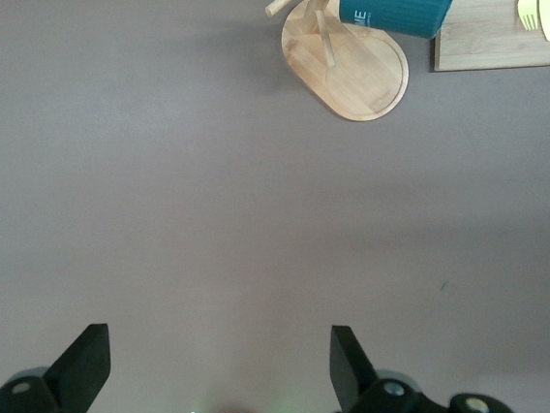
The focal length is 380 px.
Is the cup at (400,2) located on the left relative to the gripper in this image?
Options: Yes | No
No
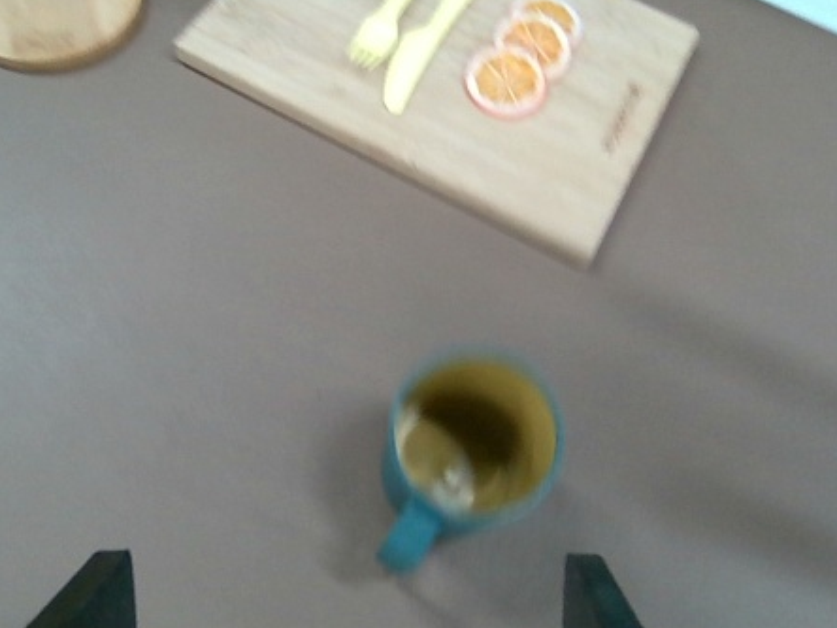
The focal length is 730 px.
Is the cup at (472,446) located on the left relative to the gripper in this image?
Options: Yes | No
No
